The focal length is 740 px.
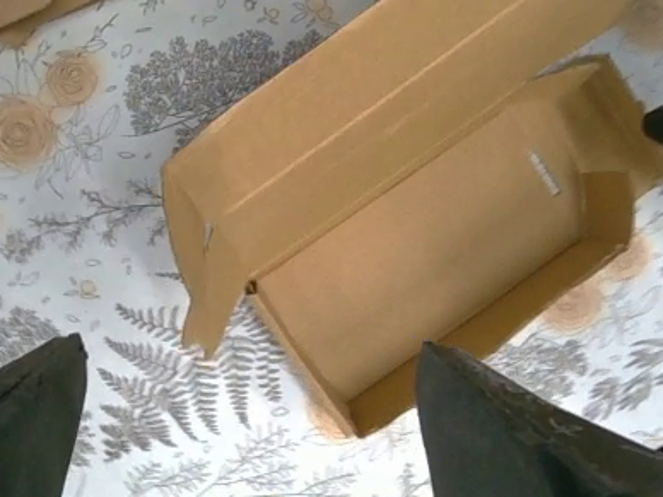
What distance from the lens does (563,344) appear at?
44.6 centimetres

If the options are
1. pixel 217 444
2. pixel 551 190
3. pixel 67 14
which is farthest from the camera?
pixel 551 190

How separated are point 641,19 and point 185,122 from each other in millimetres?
270

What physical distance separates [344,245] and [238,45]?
0.126 metres

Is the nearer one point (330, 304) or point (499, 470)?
point (499, 470)

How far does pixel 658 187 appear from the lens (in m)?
0.452

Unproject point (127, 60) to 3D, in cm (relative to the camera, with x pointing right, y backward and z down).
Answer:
(-11.3, -39.7, -10.4)

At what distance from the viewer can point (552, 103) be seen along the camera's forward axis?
0.438 meters

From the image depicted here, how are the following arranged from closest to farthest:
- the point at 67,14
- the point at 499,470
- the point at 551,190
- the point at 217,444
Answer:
the point at 499,470 < the point at 67,14 < the point at 217,444 < the point at 551,190

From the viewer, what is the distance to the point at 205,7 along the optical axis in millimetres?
403

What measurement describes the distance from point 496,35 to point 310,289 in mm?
180

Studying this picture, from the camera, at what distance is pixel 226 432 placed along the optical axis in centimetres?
41.4

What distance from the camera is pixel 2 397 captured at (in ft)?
0.330

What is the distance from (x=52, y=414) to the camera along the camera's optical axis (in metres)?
0.124

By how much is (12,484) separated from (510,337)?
328mm

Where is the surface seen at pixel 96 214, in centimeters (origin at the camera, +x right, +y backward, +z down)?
(-13.1, -39.7, -1.9)

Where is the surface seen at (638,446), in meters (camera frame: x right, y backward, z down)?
(0.038, -0.094, 0.025)

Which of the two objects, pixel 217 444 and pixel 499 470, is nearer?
pixel 499 470

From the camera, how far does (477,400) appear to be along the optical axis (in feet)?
0.356

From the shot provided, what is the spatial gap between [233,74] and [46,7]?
0.340ft

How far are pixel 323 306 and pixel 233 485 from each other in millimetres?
116

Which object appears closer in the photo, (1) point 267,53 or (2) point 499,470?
(2) point 499,470

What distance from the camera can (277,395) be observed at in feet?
1.373
